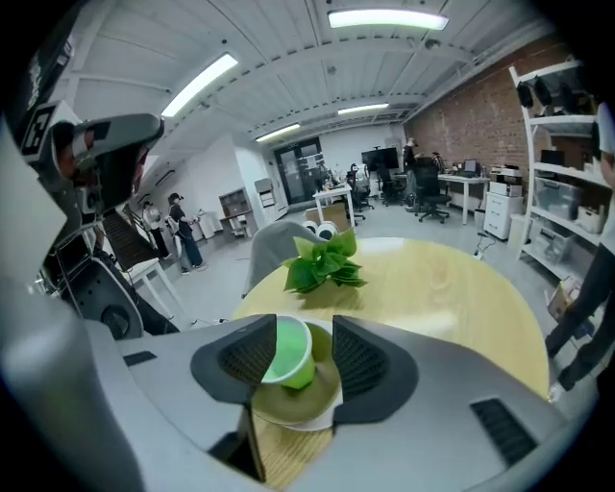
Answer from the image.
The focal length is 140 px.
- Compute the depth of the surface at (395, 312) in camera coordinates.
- Its depth is about 0.207 meters.
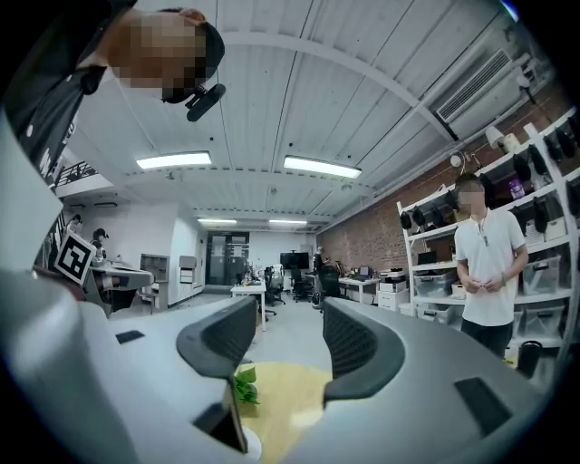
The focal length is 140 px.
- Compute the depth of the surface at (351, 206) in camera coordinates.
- Its depth is about 3.845 meters.
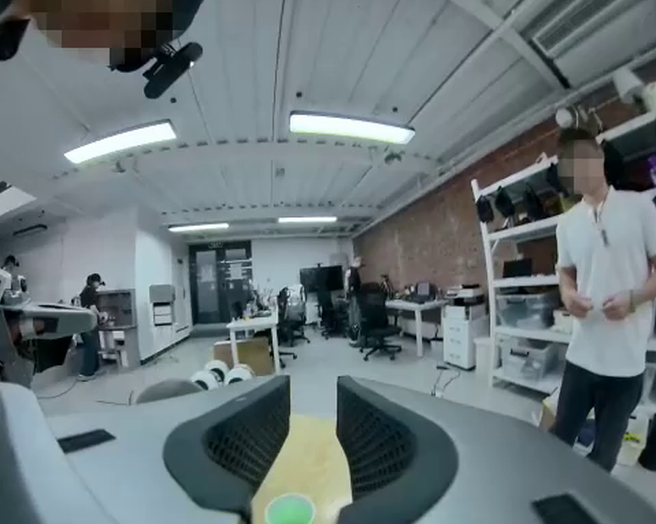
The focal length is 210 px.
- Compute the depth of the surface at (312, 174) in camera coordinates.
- Its depth is about 3.104 meters.
